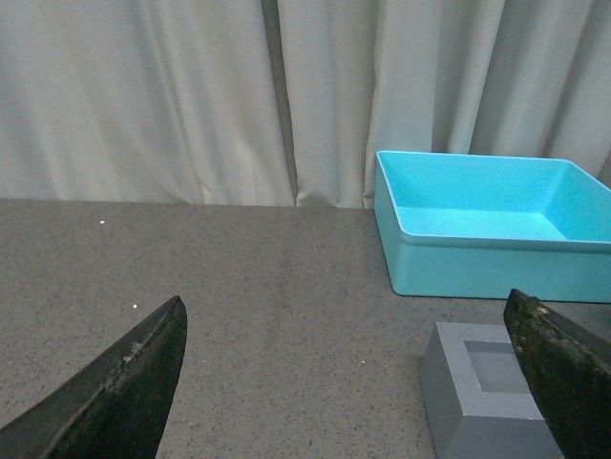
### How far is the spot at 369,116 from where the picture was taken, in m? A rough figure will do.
0.59 m

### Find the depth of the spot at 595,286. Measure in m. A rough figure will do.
0.46 m

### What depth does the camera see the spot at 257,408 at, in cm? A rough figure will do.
36 cm

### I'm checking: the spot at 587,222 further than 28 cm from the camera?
yes

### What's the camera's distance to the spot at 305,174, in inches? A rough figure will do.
24 in

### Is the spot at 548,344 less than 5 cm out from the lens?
no

